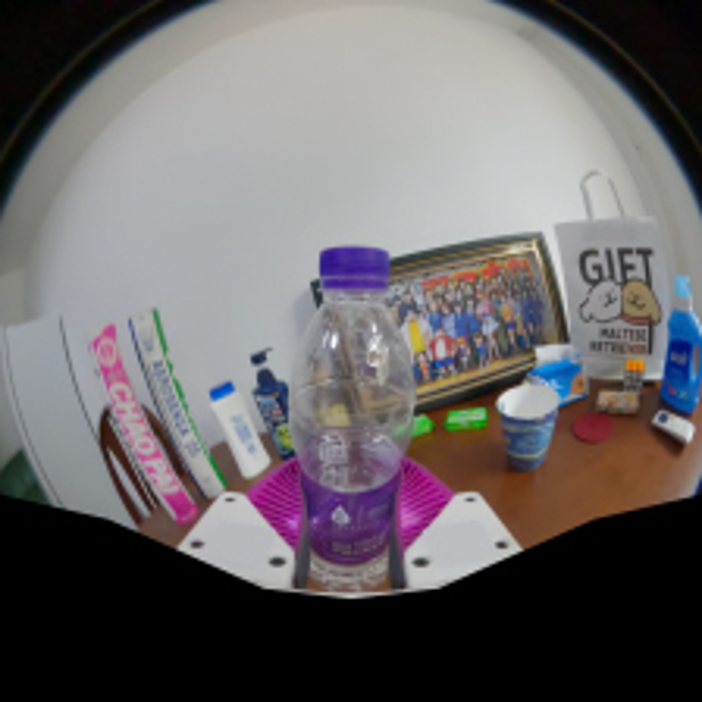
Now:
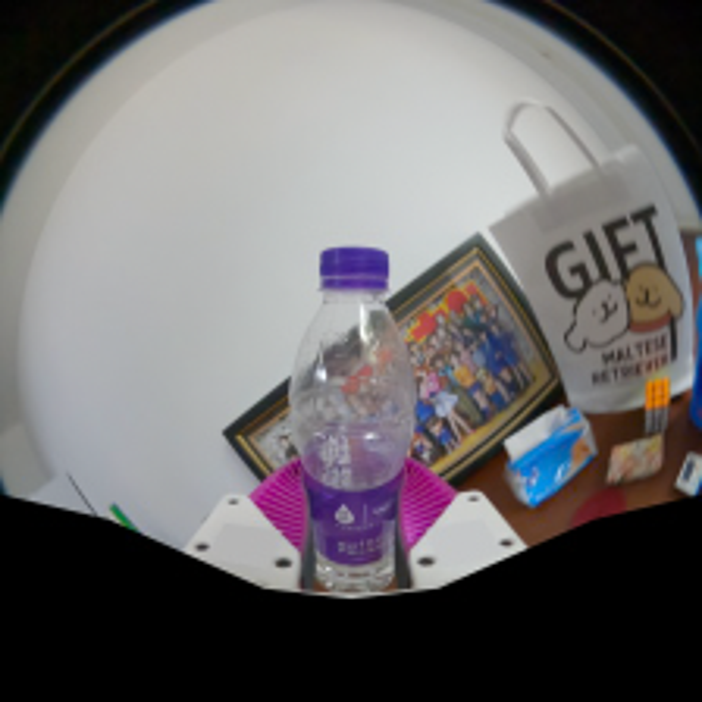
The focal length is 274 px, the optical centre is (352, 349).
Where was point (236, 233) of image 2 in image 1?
[382, 152]
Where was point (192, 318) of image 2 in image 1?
[318, 191]
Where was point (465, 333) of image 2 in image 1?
[514, 287]
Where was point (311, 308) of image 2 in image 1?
[419, 224]
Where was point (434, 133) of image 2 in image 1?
[532, 161]
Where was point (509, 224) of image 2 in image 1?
[566, 227]
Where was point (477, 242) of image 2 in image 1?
[538, 236]
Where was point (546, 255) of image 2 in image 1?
[581, 252]
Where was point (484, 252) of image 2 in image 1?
[540, 243]
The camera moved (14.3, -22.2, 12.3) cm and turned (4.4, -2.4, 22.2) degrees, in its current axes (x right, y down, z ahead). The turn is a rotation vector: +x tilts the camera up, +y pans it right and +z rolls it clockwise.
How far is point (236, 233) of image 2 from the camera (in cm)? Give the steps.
Match in image 1: (382, 152)
Lens distortion: too large to triangulate
Depth ~ 47.5 cm
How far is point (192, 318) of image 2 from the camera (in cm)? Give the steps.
Match in image 1: (318, 191)
Lens distortion: too large to triangulate
Depth ~ 49.8 cm
